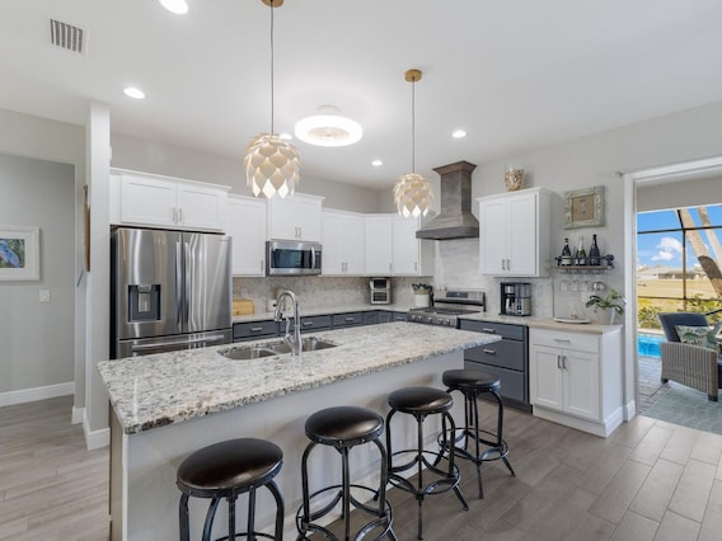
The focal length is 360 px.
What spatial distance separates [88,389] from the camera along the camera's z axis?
10.2ft

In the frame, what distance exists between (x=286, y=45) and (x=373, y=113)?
3.66 feet

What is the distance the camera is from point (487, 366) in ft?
13.0

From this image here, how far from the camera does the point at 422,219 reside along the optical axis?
17.4 feet

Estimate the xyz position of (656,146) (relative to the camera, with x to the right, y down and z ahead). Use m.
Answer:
(2.74, -1.15, 3.30)

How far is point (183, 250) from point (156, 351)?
3.04ft

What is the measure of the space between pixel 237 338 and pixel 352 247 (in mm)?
2168

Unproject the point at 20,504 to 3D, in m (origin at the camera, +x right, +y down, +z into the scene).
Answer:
(-2.11, 1.46, 2.27)

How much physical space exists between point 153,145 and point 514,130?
381 centimetres

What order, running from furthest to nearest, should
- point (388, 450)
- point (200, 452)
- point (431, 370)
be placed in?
point (431, 370), point (388, 450), point (200, 452)

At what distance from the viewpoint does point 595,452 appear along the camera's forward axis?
2.87 metres

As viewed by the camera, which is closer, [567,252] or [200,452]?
[200,452]

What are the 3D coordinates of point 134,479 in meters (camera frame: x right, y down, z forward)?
(-0.90, 0.83, 1.44)

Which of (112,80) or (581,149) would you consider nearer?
(112,80)

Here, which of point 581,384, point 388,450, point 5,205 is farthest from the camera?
point 5,205

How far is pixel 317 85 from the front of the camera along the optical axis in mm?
2750

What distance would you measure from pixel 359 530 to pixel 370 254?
3.91m

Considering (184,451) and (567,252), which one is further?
(567,252)

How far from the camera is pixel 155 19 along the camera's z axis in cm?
206

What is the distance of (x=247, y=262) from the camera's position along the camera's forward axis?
14.0 ft

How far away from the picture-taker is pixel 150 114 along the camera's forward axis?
129 inches

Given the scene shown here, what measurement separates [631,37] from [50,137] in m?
4.71

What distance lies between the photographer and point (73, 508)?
2.24 m
